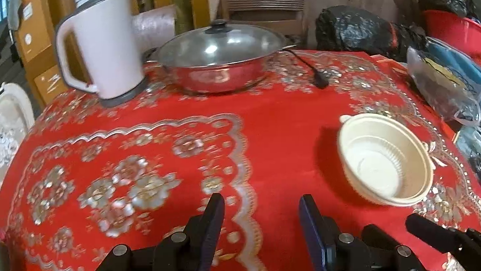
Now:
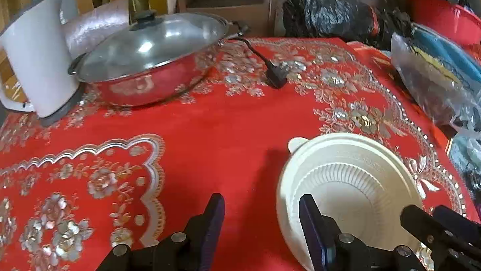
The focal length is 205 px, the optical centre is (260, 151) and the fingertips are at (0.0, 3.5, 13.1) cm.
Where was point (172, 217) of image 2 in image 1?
[257, 167]
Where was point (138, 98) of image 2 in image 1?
[215, 87]
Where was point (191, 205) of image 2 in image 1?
[272, 160]
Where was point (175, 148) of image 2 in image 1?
[253, 122]
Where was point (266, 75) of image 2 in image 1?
[313, 78]
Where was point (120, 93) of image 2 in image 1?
[199, 80]
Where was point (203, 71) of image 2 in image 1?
[265, 72]
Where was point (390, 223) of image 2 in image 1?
[412, 185]
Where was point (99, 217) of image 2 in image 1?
[187, 170]
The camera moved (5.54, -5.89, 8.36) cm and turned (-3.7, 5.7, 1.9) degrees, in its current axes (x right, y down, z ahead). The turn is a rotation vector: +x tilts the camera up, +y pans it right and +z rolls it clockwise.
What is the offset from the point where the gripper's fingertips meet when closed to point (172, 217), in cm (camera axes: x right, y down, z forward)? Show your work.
Match in image 1: (257, 167)
Lens distortion: too large to triangulate
Estimated depth ≈ 17.7 cm
Right of the camera ≈ -8.5 cm
Down from the camera ≈ 6.4 cm
Offset = (right, down, depth) - fingertips = (-8.5, 6.4, 17.7) - (0.0, 3.5, 13.1) = (-8.5, 2.9, 4.6) cm
If I closed now, would that point be between the fingertips? no
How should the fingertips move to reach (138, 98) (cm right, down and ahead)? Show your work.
Match in image 1: (215, 87)
Lens distortion: too large to triangulate
Estimated depth ≈ 23.8 cm
Right of the camera ≈ -16.8 cm
Down from the camera ≈ -7.2 cm
Offset = (right, down, depth) - fingertips = (-16.8, -7.2, 23.8) - (0.0, 3.5, 13.1) = (-16.8, -10.7, 10.7) cm
If I closed now, would that point be between the fingertips? no
